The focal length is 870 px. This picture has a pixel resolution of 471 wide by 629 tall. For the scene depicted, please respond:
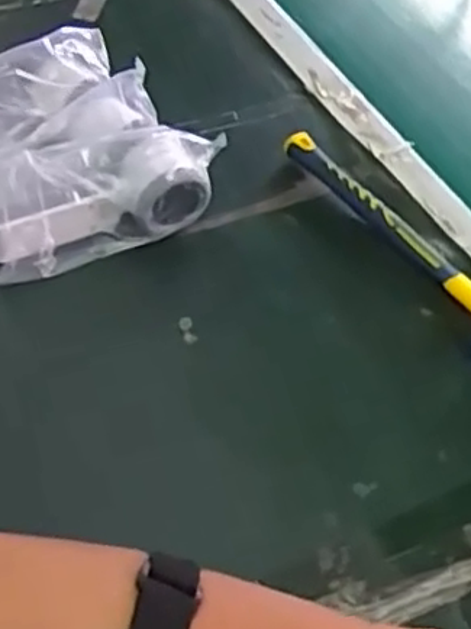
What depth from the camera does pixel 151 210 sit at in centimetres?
64.9

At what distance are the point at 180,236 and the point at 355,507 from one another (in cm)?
23.9

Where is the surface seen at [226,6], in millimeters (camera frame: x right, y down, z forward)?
(-8, -320, 885)

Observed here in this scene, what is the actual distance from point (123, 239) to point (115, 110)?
0.107m

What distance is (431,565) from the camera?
21.31 inches

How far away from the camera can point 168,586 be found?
355mm

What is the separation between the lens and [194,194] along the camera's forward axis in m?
0.654

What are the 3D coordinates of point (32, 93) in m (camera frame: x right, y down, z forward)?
(-0.157, -0.171, 0.653)

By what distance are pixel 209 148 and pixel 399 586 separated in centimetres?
32.4

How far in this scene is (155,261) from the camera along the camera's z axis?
0.659 meters

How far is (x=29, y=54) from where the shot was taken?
664mm

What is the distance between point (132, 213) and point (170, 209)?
0.029 metres

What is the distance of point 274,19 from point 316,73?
0.094 meters

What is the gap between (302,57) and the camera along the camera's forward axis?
84.4 centimetres

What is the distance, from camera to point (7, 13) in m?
0.831

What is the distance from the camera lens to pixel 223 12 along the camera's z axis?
2.881 feet

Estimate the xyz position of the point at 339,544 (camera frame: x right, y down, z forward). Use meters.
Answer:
(0.060, 0.133, 0.539)

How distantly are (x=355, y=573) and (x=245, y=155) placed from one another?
1.162 feet
